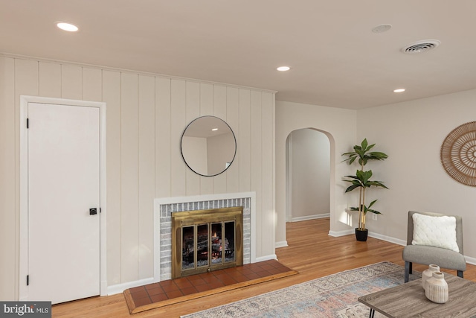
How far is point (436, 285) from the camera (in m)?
2.152
